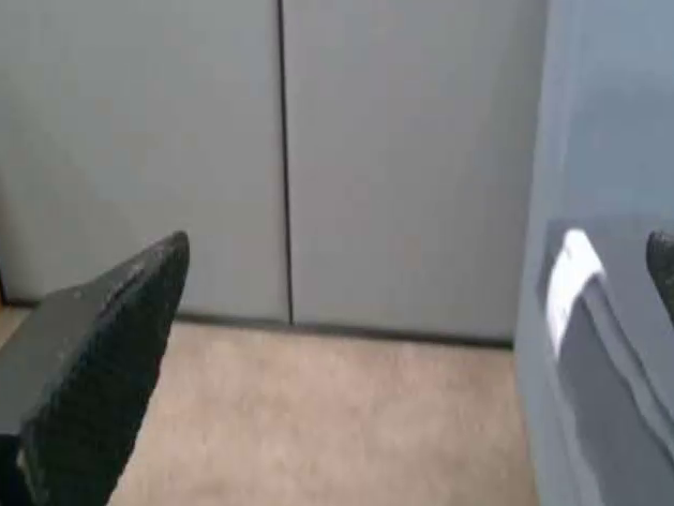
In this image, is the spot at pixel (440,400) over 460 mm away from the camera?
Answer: Yes
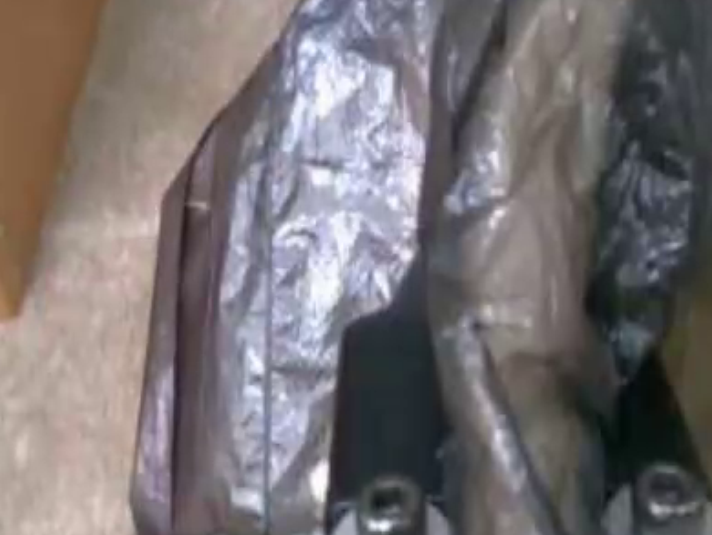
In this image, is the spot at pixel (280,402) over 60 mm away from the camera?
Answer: Yes
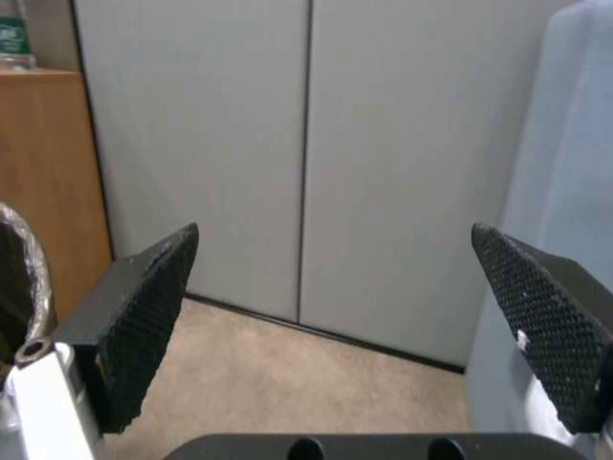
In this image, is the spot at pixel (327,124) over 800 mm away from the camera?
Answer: No
